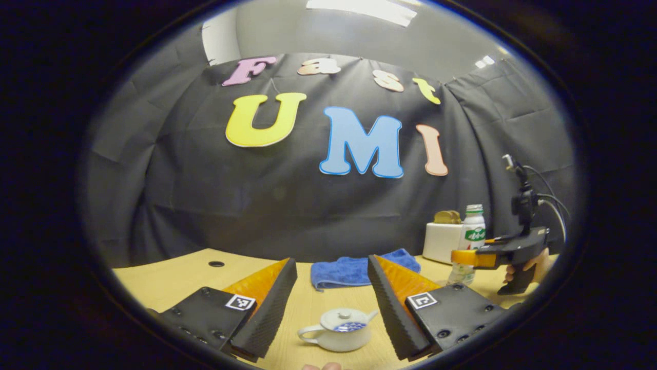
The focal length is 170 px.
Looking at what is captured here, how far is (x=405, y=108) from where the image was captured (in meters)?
0.715

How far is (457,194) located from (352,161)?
0.610 m

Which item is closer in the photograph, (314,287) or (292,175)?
(314,287)

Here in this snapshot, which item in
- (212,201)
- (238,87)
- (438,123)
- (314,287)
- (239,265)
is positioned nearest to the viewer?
(314,287)

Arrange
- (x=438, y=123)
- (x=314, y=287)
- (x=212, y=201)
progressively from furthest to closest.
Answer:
(x=438, y=123) > (x=212, y=201) > (x=314, y=287)

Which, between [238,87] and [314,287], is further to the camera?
[238,87]

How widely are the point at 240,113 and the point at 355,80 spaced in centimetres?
61.0

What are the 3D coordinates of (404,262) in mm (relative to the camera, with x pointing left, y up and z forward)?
(-239, -280, 460)

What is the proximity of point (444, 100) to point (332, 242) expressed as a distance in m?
1.242

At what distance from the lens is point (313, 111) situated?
2.059 ft

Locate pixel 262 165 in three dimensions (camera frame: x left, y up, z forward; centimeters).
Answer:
(25.4, 9.6, 56.8)

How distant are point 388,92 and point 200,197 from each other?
1056mm

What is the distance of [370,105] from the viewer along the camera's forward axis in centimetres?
68.1

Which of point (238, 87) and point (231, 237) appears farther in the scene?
point (238, 87)

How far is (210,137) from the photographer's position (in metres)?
0.522

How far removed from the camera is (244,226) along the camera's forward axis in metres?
0.539

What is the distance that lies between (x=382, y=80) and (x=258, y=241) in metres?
1.114

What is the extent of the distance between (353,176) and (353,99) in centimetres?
42.5

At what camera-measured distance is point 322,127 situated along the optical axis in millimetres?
621

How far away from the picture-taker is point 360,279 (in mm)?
393

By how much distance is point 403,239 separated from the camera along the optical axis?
0.619 meters

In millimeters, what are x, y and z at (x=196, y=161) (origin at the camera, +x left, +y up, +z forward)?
(548, 123, 497)

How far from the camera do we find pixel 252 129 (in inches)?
22.34
